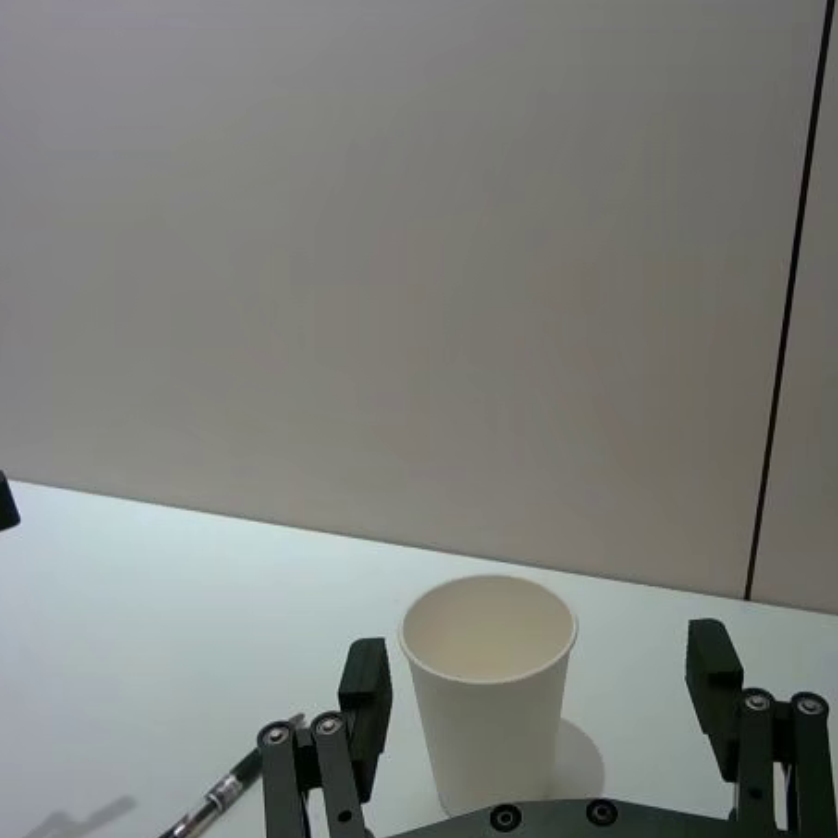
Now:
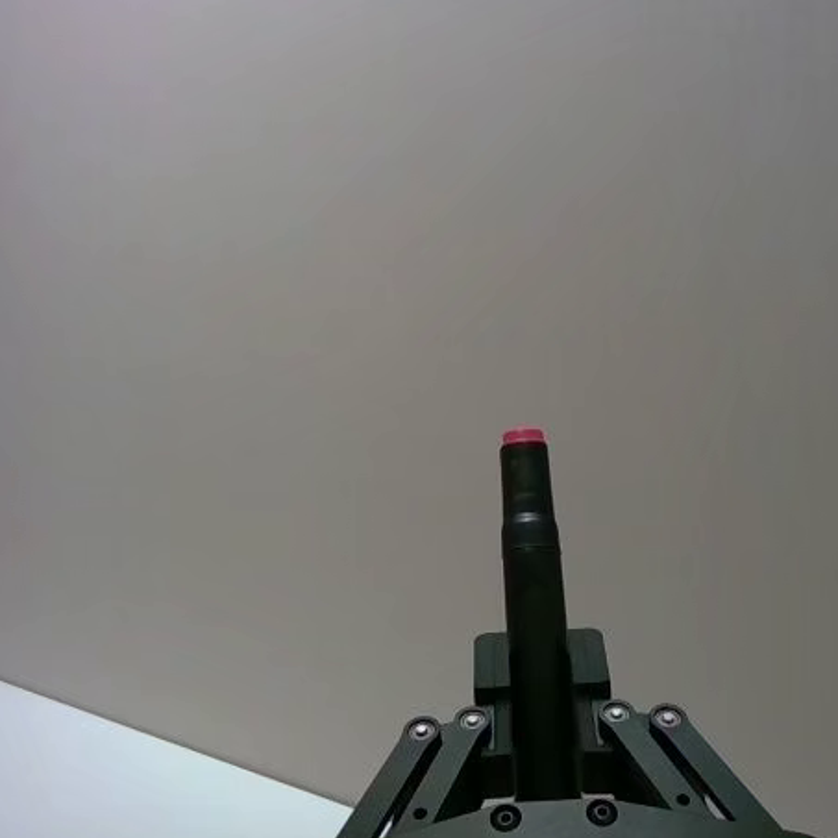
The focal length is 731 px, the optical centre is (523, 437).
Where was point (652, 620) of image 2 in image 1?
[565, 367]
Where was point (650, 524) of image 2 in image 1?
[562, 293]
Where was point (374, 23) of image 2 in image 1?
out of view
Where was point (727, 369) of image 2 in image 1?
[619, 165]
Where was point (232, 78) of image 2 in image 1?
out of view
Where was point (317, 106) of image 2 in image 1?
out of view
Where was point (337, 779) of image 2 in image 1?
[323, 518]
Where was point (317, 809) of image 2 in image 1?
[310, 540]
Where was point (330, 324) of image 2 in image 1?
[279, 134]
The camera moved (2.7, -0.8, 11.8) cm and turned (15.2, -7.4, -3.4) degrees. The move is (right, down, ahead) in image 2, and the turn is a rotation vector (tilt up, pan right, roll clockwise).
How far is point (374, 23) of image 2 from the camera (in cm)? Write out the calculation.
Same point in image 1: out of view, so can't triangulate
Estimated depth ≈ 41.2 cm
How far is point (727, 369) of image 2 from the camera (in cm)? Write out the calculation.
Same point in image 1: (619, 165)
Lens distortion: small
Corrected for the turn = (619, 165) rotated by (-15.2, 7.4, 3.4) degrees = (719, 375)
Shift in x = 719 - 727 = -8 px, too small to triangulate
Estimated depth ≈ 36.1 cm
